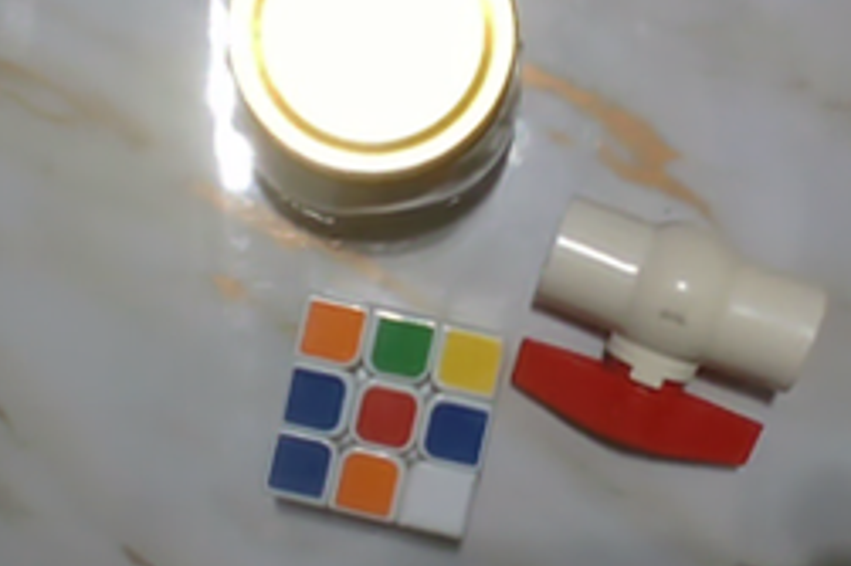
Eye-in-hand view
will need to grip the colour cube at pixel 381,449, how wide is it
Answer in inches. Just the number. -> 2.1
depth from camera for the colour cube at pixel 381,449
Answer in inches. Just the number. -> 15.8
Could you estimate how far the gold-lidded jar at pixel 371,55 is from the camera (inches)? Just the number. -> 14.6
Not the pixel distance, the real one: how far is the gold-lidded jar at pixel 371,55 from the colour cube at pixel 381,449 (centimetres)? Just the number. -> 10.3
